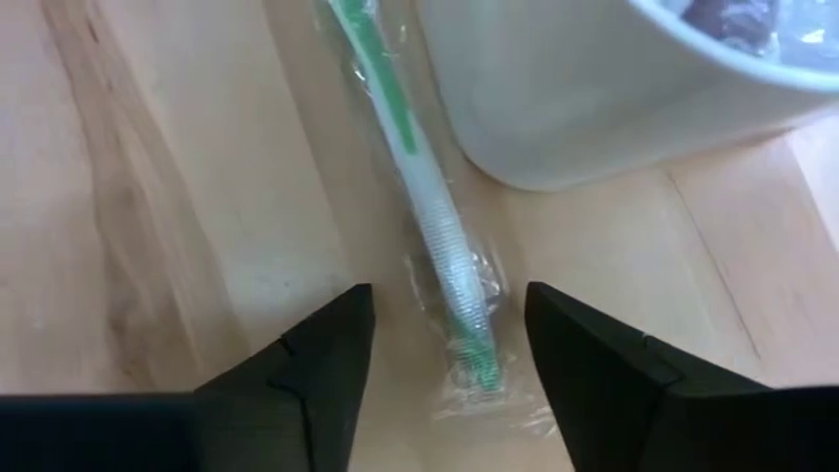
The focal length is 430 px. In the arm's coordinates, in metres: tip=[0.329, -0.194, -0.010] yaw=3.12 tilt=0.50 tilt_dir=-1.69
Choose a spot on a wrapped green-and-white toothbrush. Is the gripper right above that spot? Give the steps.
Wrapped green-and-white toothbrush: pixel (433, 223)
Where the gripper would land: (458, 305)
Gap right in the image ≈ -0.007 m
Gap up in the image ≈ 0.020 m
Image right, in the arm's axes = (cos(yaw), sin(yaw)) = (cos(3.12), sin(3.12)) = (-1.000, 0.022)
Image up, in the arm's axes = (-sin(yaw), cos(yaw)) = (-0.022, -1.000)
Move = gap right × image right + gap up × image up = -0.007 × (-1.000, 0.022) + 0.020 × (-0.022, -1.000) = (0.007, -0.020) m
Target = tip + move = (0.329, -0.194) + (0.007, -0.020) = (0.336, -0.214) m
Length of the move = √(0.007² + (-0.020)²) = 0.021 m
Lined up (within 0.02 m)? 0.021 ≥ 0.02, so no
